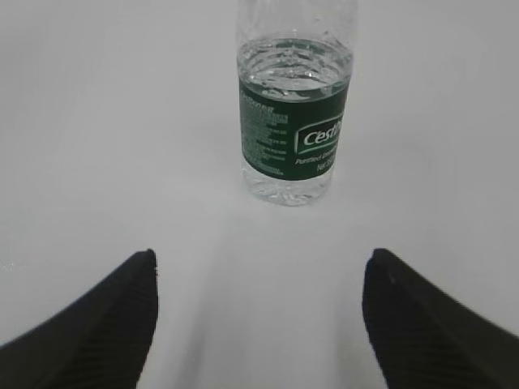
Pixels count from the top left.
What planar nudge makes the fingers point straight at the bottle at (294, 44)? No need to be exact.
right: 1 inch and up: 2 inches

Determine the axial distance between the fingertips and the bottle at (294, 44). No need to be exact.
3 inches

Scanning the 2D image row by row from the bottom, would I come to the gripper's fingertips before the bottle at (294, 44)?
yes

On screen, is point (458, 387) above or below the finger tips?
below

